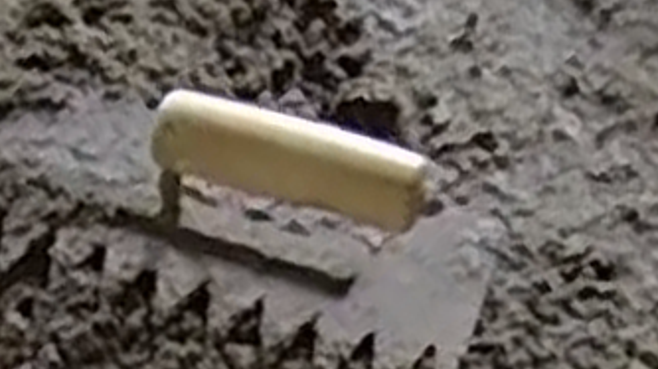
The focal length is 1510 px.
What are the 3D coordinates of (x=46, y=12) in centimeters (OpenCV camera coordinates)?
(-13.4, -8.2, 71.0)

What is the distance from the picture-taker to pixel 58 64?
683 millimetres

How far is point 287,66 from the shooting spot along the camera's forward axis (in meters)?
0.771

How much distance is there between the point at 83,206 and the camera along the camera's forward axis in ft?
2.073

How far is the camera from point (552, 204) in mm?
736

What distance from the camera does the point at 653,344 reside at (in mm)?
650

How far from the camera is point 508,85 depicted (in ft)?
2.602

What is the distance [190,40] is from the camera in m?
0.746

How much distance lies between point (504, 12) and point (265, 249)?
0.261 m

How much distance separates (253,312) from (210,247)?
35 millimetres

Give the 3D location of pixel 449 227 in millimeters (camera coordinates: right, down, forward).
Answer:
(50, 18, 639)

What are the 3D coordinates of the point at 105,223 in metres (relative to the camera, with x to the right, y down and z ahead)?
(-0.094, 0.016, 0.627)

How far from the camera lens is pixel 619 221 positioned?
0.733m

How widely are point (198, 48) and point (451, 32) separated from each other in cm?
14.8

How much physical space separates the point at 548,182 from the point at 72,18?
0.244 meters

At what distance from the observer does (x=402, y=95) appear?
30.85 inches

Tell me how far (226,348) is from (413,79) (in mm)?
240
